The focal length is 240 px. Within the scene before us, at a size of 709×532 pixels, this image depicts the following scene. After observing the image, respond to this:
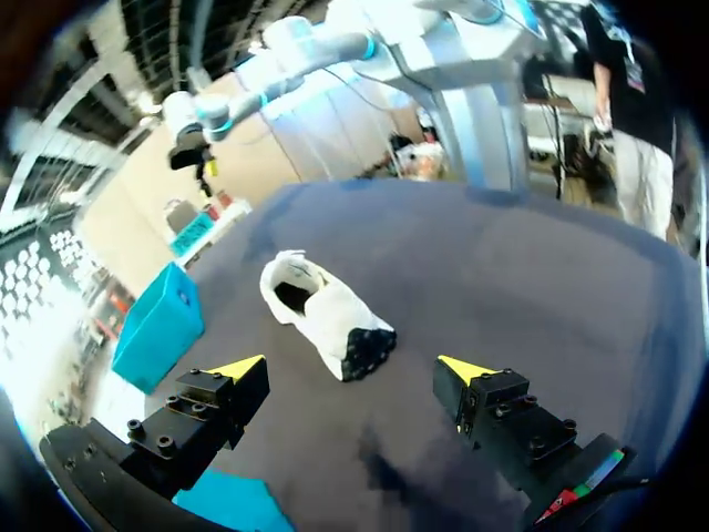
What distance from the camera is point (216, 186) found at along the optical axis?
194.3cm

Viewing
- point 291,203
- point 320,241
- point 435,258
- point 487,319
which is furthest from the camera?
point 291,203

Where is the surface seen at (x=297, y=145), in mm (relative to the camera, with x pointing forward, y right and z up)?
(2124, -570, 1296)

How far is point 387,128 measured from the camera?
2646mm

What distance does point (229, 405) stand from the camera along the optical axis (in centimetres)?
6.7

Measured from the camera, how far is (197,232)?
60.65 inches

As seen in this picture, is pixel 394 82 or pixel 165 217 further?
pixel 165 217

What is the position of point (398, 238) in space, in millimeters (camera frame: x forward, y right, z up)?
(427, 84, 61)

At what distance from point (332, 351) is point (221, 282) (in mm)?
574

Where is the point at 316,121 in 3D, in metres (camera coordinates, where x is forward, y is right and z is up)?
(2.154, -0.397, 1.632)

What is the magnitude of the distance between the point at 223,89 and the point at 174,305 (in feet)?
7.27

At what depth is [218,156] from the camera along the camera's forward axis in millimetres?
1810

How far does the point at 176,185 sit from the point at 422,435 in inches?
102.95

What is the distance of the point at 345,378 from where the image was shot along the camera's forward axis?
25.8 cm

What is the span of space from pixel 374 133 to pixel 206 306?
2.72m

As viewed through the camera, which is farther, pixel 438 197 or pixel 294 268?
pixel 438 197

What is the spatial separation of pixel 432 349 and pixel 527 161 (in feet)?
2.74

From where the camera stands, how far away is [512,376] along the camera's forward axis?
6.4 centimetres

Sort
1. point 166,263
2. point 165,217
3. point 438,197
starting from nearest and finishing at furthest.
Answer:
point 438,197, point 165,217, point 166,263

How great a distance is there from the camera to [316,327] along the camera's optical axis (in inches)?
8.56

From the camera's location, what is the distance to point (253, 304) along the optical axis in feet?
1.57

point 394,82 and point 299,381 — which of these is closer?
point 299,381

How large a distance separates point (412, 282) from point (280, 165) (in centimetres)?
227.5
